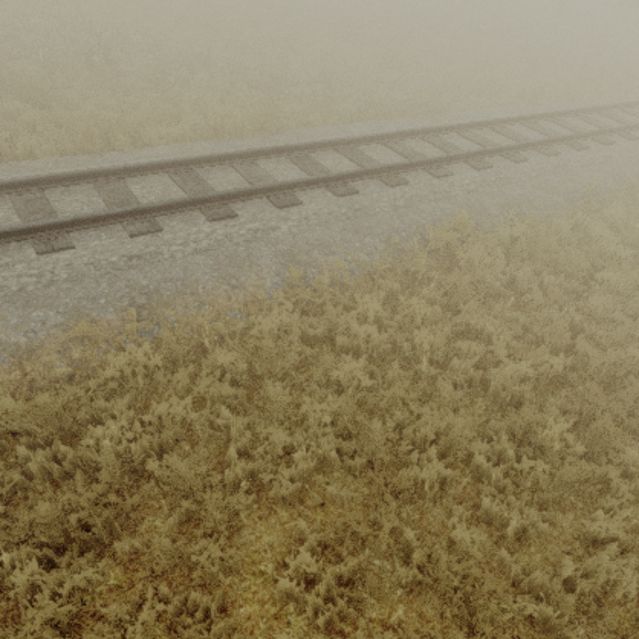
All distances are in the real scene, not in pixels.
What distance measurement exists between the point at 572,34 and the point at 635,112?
16.9 meters

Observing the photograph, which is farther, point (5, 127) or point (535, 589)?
point (5, 127)

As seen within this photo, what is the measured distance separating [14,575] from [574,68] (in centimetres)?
2713

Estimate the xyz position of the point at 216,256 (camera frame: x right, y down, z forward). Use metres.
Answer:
(-1.52, -0.91, 7.94)

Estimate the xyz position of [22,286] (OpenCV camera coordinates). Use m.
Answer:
(-3.82, -0.36, 7.01)

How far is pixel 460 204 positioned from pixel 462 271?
2217 mm

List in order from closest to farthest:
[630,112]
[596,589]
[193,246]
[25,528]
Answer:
1. [596,589]
2. [25,528]
3. [193,246]
4. [630,112]

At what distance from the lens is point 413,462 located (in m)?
5.32

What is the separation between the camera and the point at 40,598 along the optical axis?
13.3 ft

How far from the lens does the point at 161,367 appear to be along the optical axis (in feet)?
20.3

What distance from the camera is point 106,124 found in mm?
11935

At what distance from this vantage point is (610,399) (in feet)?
20.1

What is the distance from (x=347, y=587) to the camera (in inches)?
173

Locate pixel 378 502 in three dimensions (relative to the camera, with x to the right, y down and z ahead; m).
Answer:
(0.63, 1.95, 4.93)

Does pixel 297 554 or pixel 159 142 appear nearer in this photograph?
pixel 297 554

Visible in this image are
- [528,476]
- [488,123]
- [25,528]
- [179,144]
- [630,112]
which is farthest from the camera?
[630,112]

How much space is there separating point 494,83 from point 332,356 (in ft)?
53.2

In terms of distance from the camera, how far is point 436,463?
5.37 metres

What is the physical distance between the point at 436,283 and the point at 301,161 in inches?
172

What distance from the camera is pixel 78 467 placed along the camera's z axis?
5.40 meters

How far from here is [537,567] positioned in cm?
447

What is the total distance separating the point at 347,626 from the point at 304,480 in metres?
1.56

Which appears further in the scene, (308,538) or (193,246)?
(193,246)
